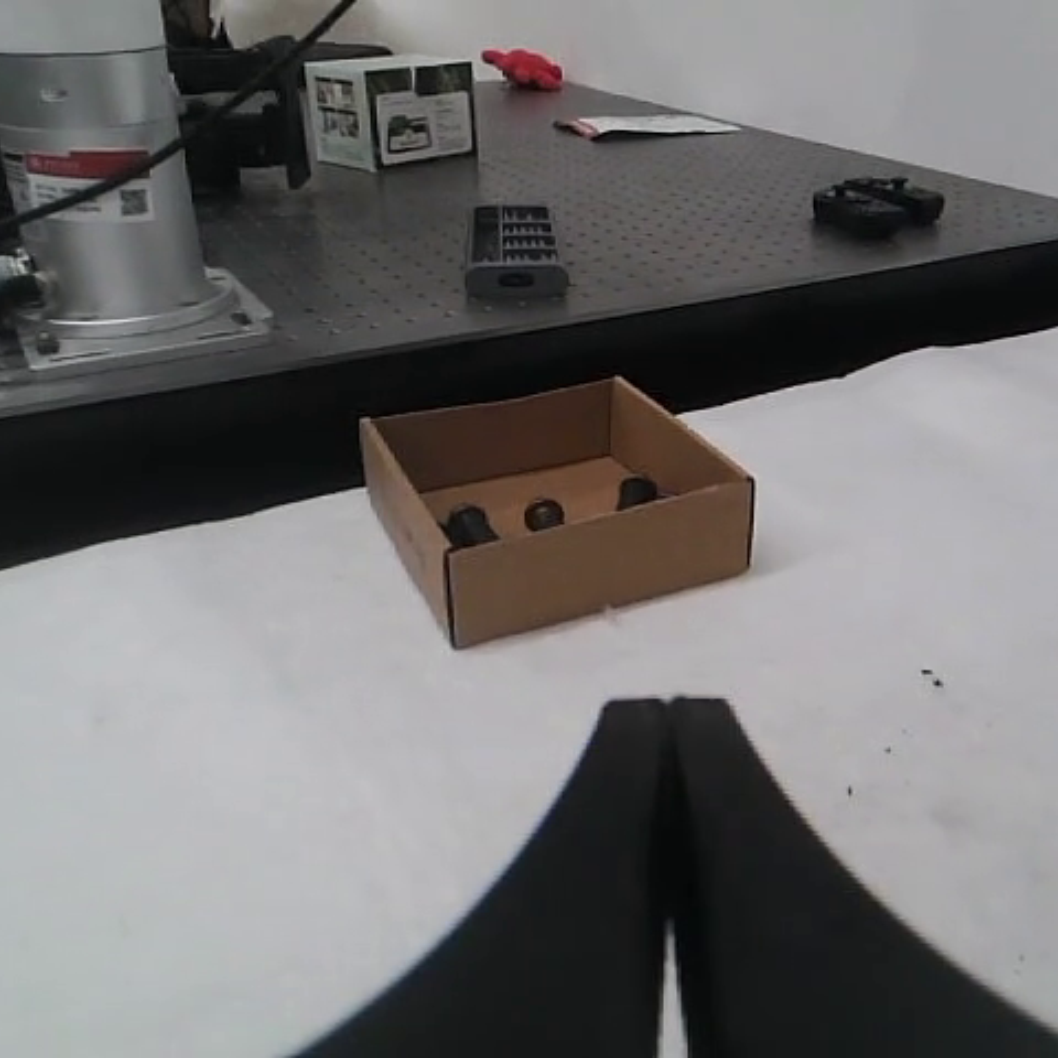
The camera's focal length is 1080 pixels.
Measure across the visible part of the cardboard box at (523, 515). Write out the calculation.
Physical span ≈ 17.3 cm
Opposite edges: (391, 537), (750, 479)
Apparent span = sqrt((750 - 391)^2 + (537 - 479)^2) = 364 px
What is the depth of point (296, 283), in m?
0.763
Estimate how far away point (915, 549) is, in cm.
54.3
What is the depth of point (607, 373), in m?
0.730
